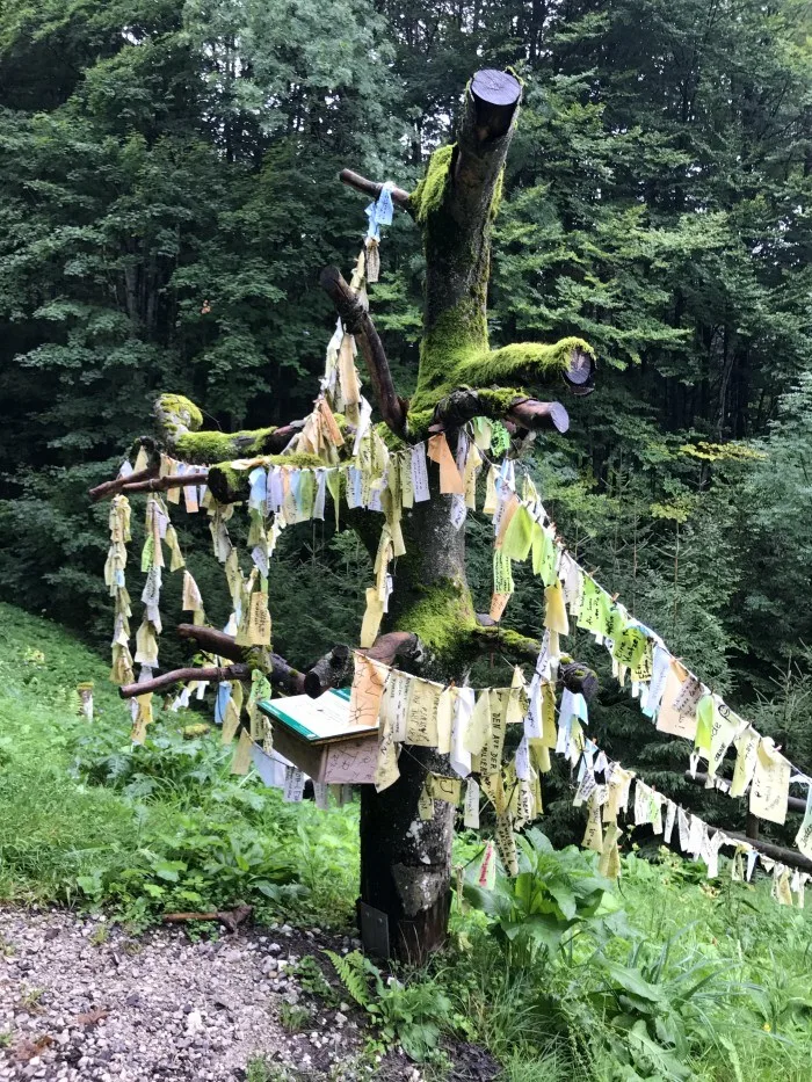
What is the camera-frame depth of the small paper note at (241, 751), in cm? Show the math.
Opposite edges: (246, 729), (237, 774)
Real span across the view ~ 16.3 cm
Span in pixels = sqrt((246 - 237)**2 + (774 - 729)**2) = 46 px
Focal length ~ 760 px
Depth = focal length * real span / span in pixels = 760 * 16.3 / 46 = 269.3 cm
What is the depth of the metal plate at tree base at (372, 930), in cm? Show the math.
Opposite edges: (359, 900), (386, 960)
Real span across the view ~ 23.3 cm
Span in pixels = sqrt((386 - 359)**2 + (960 - 900)**2) = 66 px
Depth = focal length * real span / span in pixels = 760 * 23.3 / 66 = 268.3 cm
